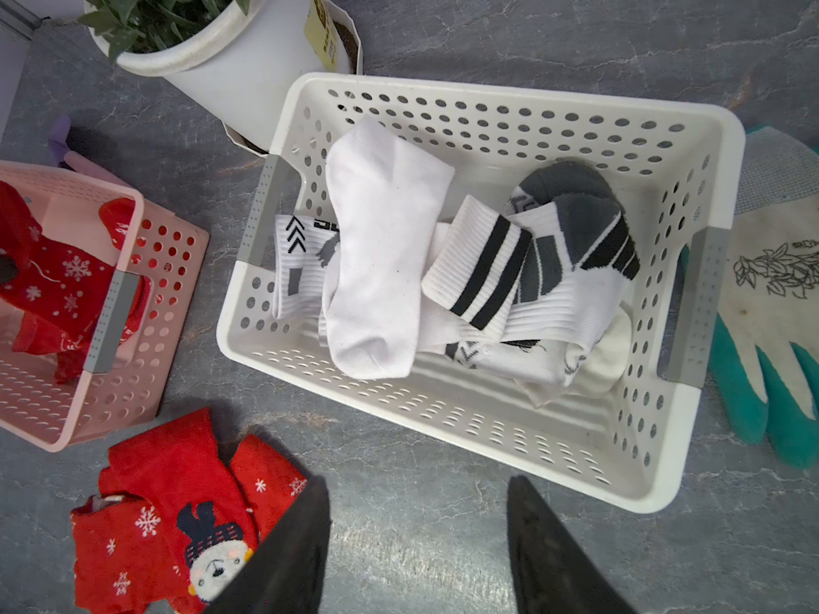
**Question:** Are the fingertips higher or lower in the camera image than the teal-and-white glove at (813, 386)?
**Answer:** Lower.

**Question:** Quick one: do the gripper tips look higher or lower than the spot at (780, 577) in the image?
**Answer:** Higher.

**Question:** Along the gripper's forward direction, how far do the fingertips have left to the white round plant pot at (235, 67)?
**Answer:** 21.9 centimetres.

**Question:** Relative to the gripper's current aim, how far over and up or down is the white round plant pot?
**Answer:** Left 12.7 centimetres, up 11.6 centimetres.

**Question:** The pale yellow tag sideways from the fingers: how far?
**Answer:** Left 7.9 centimetres.

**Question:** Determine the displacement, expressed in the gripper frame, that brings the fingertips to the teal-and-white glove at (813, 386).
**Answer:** Right 24.0 centimetres, down 4.9 centimetres, forward 10.5 centimetres.

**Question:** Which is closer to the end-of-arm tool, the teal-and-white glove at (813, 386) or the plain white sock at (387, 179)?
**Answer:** The plain white sock.

